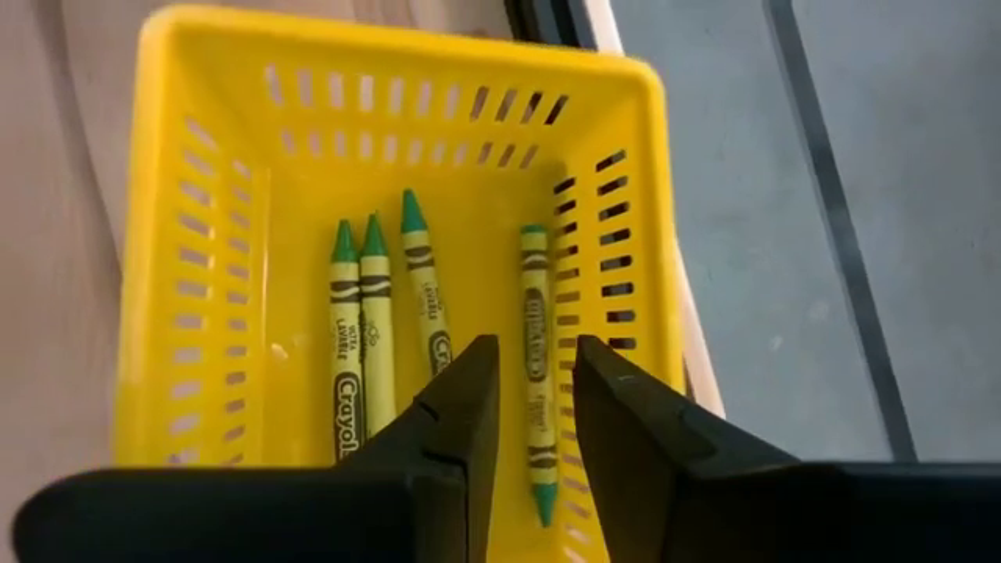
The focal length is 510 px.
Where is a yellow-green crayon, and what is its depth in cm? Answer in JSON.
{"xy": [534, 232], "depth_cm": 16.2}
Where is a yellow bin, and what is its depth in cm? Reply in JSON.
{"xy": [307, 116], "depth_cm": 13.0}
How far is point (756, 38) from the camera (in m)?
1.274
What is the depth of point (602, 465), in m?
0.086
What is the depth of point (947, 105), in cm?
143.1
